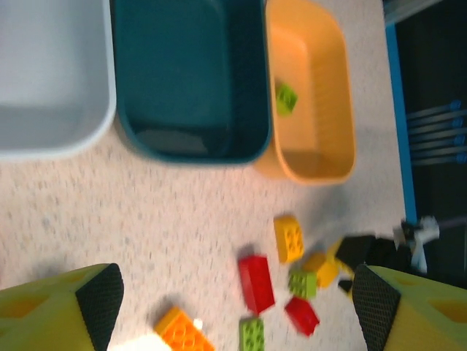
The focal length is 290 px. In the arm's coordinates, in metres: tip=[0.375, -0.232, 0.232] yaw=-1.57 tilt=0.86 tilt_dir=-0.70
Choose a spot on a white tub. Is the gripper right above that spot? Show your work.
White tub: at (57, 74)
Spot straight below the gripper: (102, 237)
Offset right in the picture ≈ -0.049 m
Offset up in the picture ≈ 0.148 m
Picture right, in the arm's axes = (cos(yaw), sin(yaw)) = (cos(-1.57), sin(-1.57)) = (0.001, -1.000)
Picture up, in the arm's axes = (-sin(yaw), cos(yaw)) = (1.000, 0.001)
Move = offset right · picture right + offset up · picture up = -0.049 · (0.001, -1.000) + 0.148 · (1.000, 0.001) = (0.148, 0.049) m
Goal = tip + move = (0.375, -0.232) + (0.148, 0.049) = (0.523, -0.183) m
Distance to move = √(0.148² + 0.049²) = 0.156 m
Lined up (within 0.02 m)? 0.156 ≥ 0.02, so no
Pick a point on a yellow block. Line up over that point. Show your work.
Yellow block: at (289, 239)
Spot straight below the gripper: (102, 237)
Offset right in the picture ≈ 0.229 m
Offset up in the picture ≈ -0.010 m
Picture right, in the arm's axes = (cos(yaw), sin(yaw)) = (cos(-1.57), sin(-1.57)) = (0.001, -1.000)
Picture up, in the arm's axes = (-sin(yaw), cos(yaw)) = (1.000, 0.001)
Move = offset right · picture right + offset up · picture up = 0.229 · (0.001, -1.000) + (-0.010) · (1.000, 0.001) = (-0.010, -0.229) m
Goal = tip + move = (0.375, -0.232) + (-0.010, -0.229) = (0.365, -0.461) m
Distance to move = √((-0.010)² + (-0.229)²) = 0.229 m
Lined up to begin with (within 0.02 m)? 0.229 ≥ 0.02, so no
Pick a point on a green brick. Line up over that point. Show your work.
Green brick: at (252, 328)
Spot straight below the gripper: (102, 237)
Offset right in the picture ≈ 0.174 m
Offset up in the picture ≈ -0.115 m
Picture right, in the arm's axes = (cos(yaw), sin(yaw)) = (cos(-1.57), sin(-1.57)) = (0.001, -1.000)
Picture up, in the arm's axes = (-sin(yaw), cos(yaw)) = (1.000, 0.001)
Move = offset right · picture right + offset up · picture up = 0.174 · (0.001, -1.000) + (-0.115) · (1.000, 0.001) = (-0.115, -0.174) m
Goal = tip + move = (0.375, -0.232) + (-0.115, -0.174) = (0.260, -0.406) m
Distance to move = √((-0.115)² + (-0.174)²) = 0.209 m
Lined up to begin with (within 0.02 m)? 0.209 ≥ 0.02, so no
